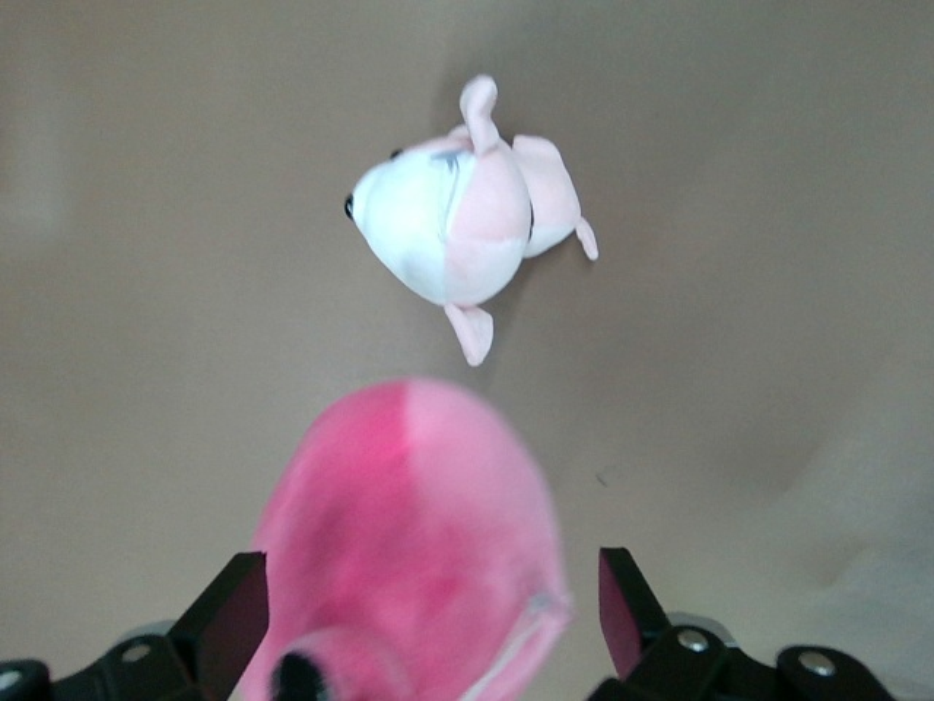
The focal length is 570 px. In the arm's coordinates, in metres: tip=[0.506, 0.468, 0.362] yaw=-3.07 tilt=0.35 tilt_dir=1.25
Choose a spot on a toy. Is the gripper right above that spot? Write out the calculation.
Toy: pixel (418, 541)
Where the gripper would land: (463, 436)
Gap right in the image ~ -0.010 m
Gap up in the image ~ -0.016 m
Image right, in the arm's axes = (cos(yaw), sin(yaw)) = (cos(-3.07), sin(-3.07)) = (-0.997, -0.072)
Image up, in the arm's axes = (-sin(yaw), cos(yaw)) = (0.072, -0.997)
Move = gap right * image right + gap up * image up = -0.010 * (-0.997, -0.072) + (-0.016) * (0.072, -0.997) = (0.009, 0.017) m
Goal = tip + move = (0.506, 0.468) + (0.009, 0.017) = (0.515, 0.485) m
Length of the move = sqrt(0.009**2 + 0.017**2) = 0.019 m
Lined up (within 0.02 m)? 0.019 < 0.02, so yes
